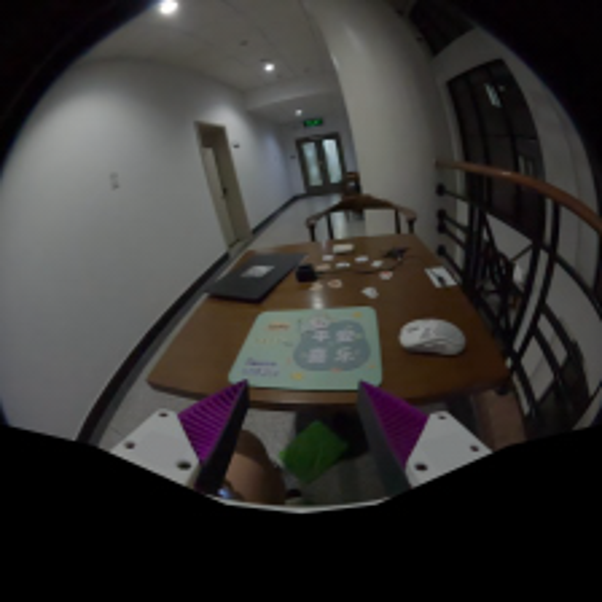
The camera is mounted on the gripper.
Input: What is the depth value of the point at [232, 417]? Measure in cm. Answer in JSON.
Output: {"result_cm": 11}
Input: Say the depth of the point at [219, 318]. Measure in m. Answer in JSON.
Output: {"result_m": 0.57}
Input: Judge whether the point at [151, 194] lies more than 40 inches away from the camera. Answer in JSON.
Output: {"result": true}
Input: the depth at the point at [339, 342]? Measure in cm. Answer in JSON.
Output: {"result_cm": 42}
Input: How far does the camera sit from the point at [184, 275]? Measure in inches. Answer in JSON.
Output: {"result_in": 94}
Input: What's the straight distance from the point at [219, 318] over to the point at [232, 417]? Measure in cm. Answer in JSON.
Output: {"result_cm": 49}
